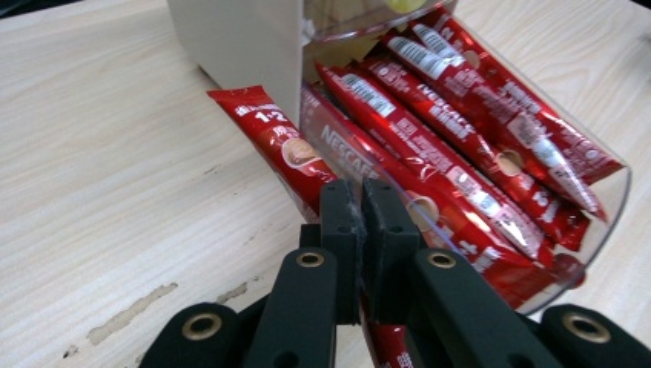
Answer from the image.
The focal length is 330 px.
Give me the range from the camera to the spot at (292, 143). Around 0.117 meters.
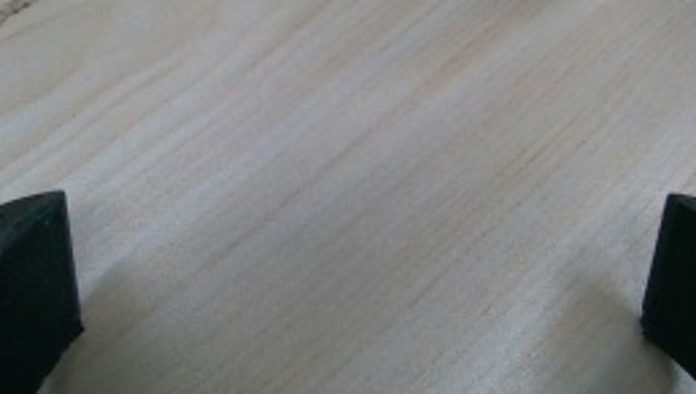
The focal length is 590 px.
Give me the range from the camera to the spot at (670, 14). Around 0.129 meters.
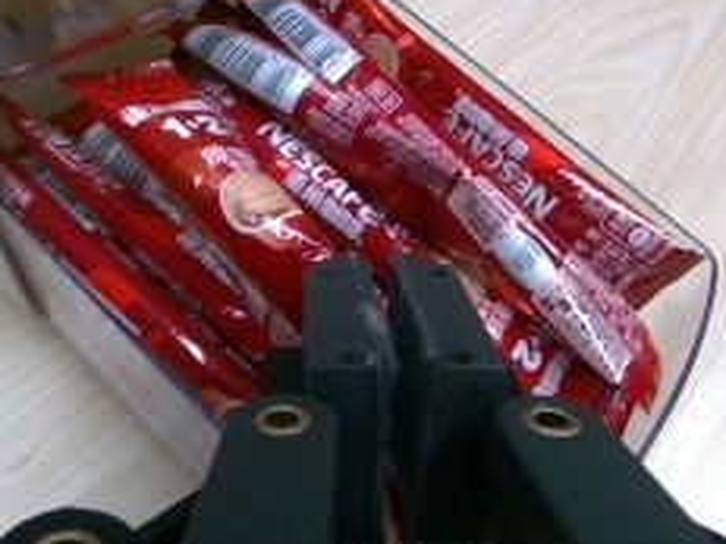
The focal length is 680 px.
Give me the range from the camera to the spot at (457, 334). Around 0.084 meters.
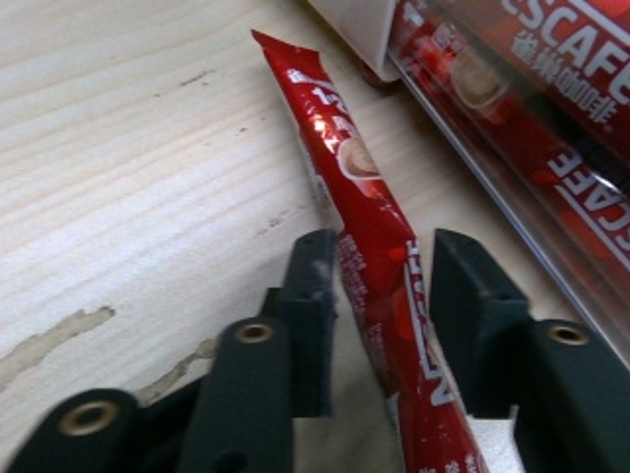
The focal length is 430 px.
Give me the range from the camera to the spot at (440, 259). Around 0.088 meters.
